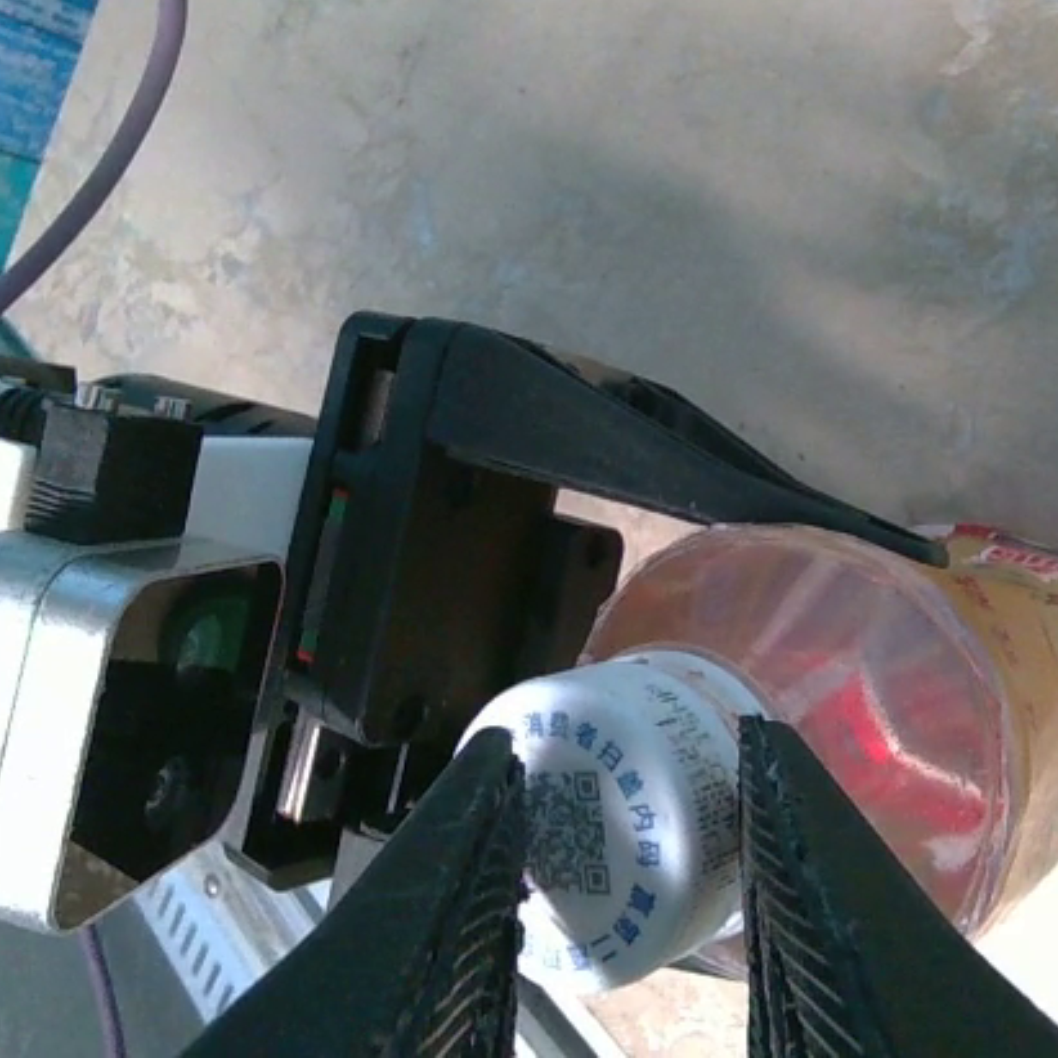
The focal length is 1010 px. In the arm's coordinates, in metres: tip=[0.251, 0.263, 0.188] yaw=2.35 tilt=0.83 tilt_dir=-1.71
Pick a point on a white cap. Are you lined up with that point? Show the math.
White cap: pixel (626, 742)
Going straight down, the gripper lands at: (633, 778)
Error right in the picture ≈ 0.001 m
Error up in the picture ≈ 0.004 m
Picture right, in the arm's axes = (cos(yaw), sin(yaw)) = (cos(2.35), sin(2.35)) = (-0.703, 0.711)
Picture up, in the arm's axes = (-sin(yaw), cos(yaw)) = (-0.711, -0.703)
Move = error right · picture right + error up · picture up = 0.001 · (-0.703, 0.711) + 0.004 · (-0.711, -0.703) = (-0.004, -0.002) m
Goal = tip + move = (0.251, 0.263) + (-0.004, -0.002) = (0.247, 0.261) m
Length of the move = √((-0.004)² + (-0.002)²) = 0.004 m
Lined up (within 0.02 m)? 0.004 < 0.02, so yes
